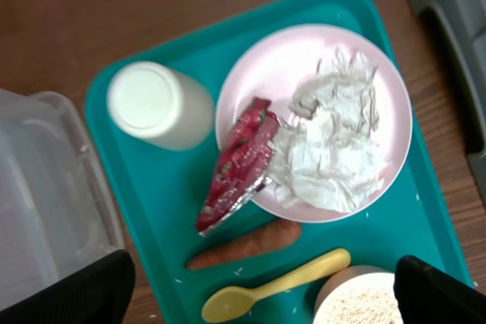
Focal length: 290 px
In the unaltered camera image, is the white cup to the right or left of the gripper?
left

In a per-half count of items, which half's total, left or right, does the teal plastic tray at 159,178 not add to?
right

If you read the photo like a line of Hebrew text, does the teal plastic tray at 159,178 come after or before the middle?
after

